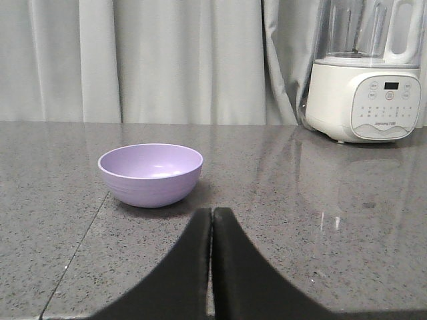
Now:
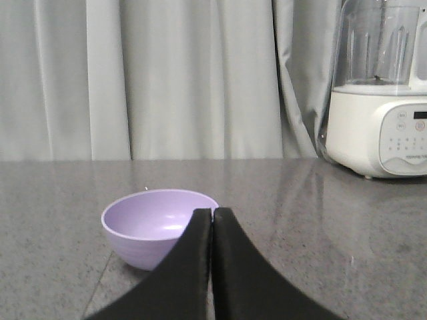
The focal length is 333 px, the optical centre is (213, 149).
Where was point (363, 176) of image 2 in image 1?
[337, 141]
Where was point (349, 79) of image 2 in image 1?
[329, 51]
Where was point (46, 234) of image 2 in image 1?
[45, 180]
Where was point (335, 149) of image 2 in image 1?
[313, 116]
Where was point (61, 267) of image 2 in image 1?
[61, 204]
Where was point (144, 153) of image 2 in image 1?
[134, 117]
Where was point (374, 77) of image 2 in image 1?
[352, 50]
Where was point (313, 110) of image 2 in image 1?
[295, 81]
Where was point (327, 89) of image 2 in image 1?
[309, 61]
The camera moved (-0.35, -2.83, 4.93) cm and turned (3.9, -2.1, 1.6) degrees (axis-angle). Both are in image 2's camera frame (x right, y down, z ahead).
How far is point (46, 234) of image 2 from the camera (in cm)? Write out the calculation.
Same point in image 1: (45, 180)
Lens distortion: small
With the camera's turn undone = (45, 180) rotated by (-3.9, 2.1, -1.6) degrees = (60, 207)
Parallax in y = 207 − 234 = -27 px
Pixels from centre = 207 − 149 = 58 px
Depth = (focal length × move down − pixels from centre × move ahead) ÷ parallax = (333 × (-2.83) − 58 × 4.93) ÷ (-27) = (-942.39 − 285.94) ÷ (-27) = -1228.33 ÷ (-27) = 45.5 cm
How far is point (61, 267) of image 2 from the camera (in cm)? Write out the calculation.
Same point in image 1: (61, 204)
Lens distortion: small
With the camera's turn undone = (61, 204) rotated by (-3.9, 2.1, -1.6) degrees = (75, 231)
Parallax in y = 231 − 267 = -36 px
Pixels from centre = 231 − 149 = 82 px
Depth = (focal length × move down − pixels from centre × move ahead) ÷ parallax = (333 × (-2.83) − 82 × 4.93) ÷ (-36) = (-942.39 − 404.26) ÷ (-36) = -1346.65 ÷ (-36) = 37.4 cm
